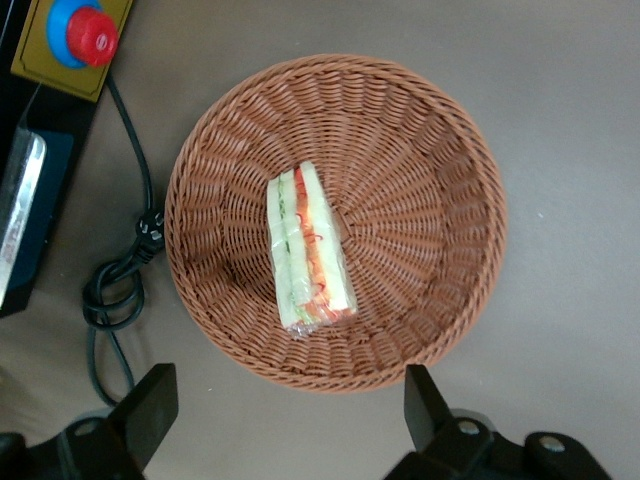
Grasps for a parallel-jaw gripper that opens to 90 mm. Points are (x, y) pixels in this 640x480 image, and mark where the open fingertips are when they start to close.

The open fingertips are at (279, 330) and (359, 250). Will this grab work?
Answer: Yes

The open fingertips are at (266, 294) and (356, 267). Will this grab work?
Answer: Yes

